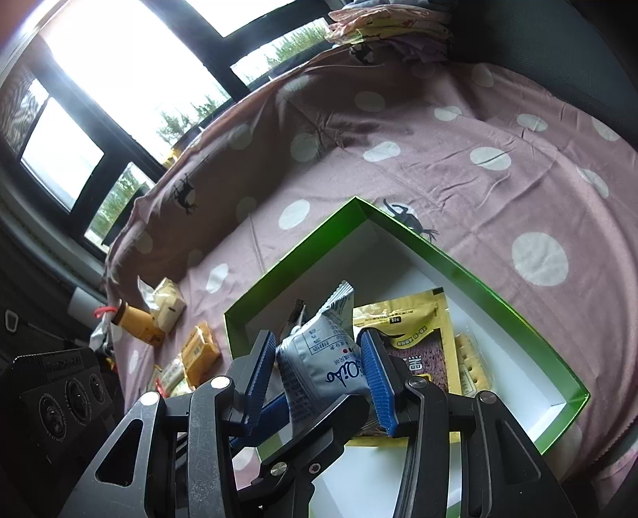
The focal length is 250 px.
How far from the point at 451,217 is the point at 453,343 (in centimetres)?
16.0

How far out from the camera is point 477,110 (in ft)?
1.097

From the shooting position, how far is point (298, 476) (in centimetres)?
6.7

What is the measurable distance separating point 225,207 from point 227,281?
0.744 feet

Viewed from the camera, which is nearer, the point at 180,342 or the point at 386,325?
the point at 386,325

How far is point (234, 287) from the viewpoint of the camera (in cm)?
41.5

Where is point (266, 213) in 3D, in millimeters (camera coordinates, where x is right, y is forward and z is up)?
(-105, 495, 122)

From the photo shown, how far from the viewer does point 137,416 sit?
5.3cm

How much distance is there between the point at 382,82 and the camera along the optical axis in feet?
1.441

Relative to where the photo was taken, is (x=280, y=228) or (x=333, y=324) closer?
(x=333, y=324)

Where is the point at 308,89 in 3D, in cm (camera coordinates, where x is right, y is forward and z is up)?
(-1.9, 45.4, 42.6)

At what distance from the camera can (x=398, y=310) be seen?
0.194 metres

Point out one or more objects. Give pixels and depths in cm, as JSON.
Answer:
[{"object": "green box", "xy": [490, 295], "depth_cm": 12.5}, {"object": "silver snack packet", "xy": [319, 358], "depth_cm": 10.6}, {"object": "spotted cloth", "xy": [438, 132], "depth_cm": 36.0}]

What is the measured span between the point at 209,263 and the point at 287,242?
0.238 meters

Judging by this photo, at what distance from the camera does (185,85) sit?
2.712ft

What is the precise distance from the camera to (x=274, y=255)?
0.399 m

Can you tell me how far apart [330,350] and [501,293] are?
0.180 metres

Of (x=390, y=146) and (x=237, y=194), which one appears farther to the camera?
(x=237, y=194)
